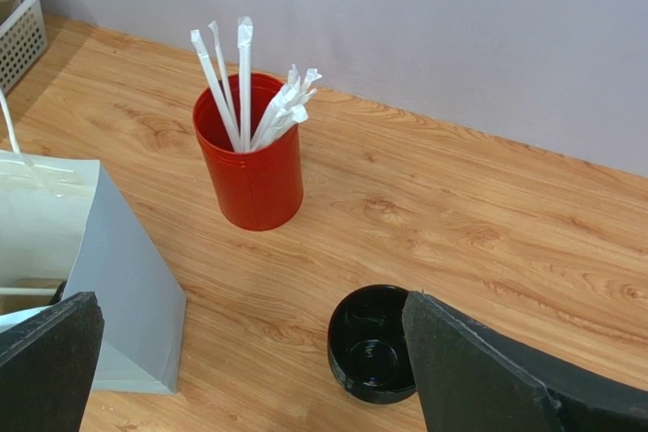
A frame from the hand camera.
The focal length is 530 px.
In the gripper's forward direction, the gap from the tips to the straw at (x=197, y=37) measures 396 mm.
Taken left-right from the claw, the straw at (x=197, y=37) is located 55 mm to the left.
